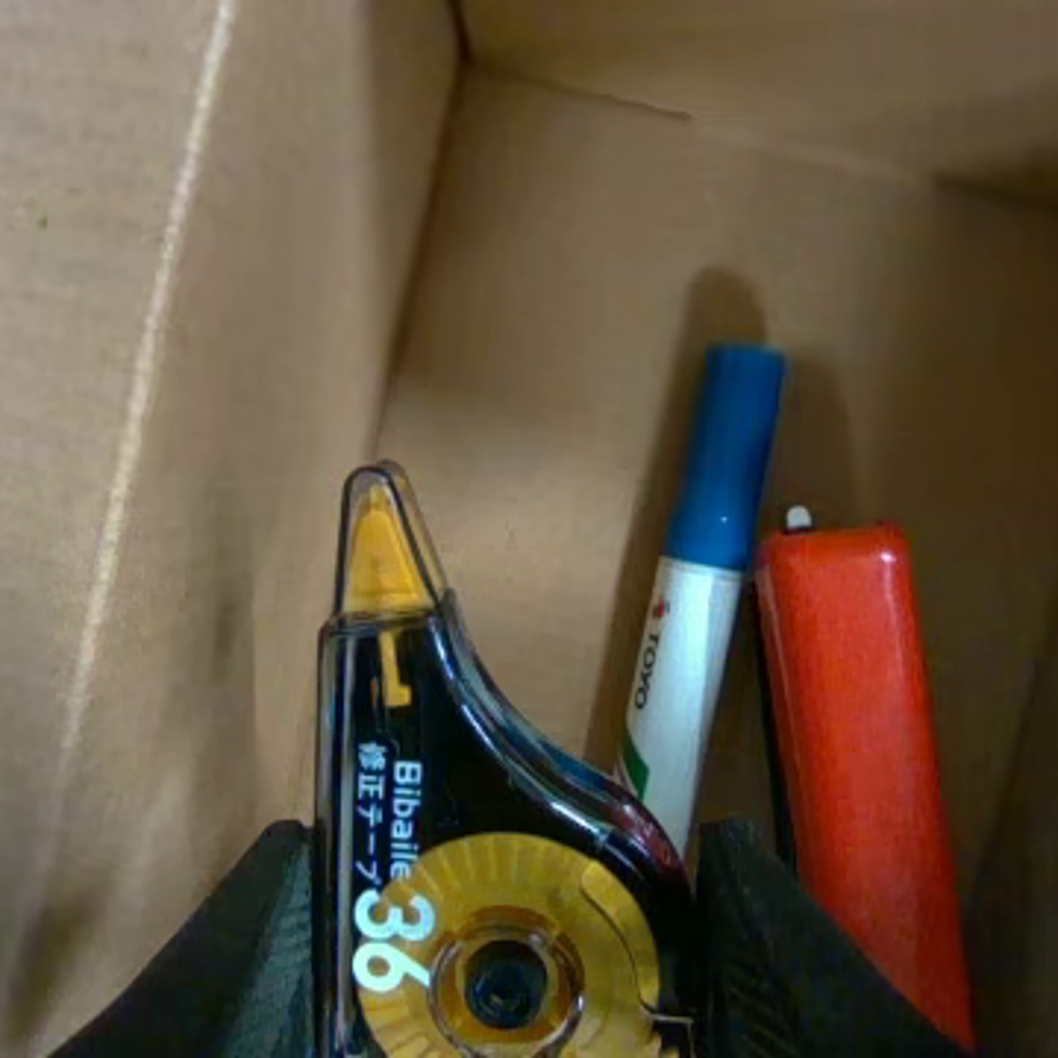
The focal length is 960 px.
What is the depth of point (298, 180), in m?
0.10
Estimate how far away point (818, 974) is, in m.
0.06
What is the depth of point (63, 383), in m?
0.08
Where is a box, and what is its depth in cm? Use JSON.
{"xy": [51, 268], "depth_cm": 8.2}
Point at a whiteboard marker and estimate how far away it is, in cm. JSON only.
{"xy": [736, 415], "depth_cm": 16.1}
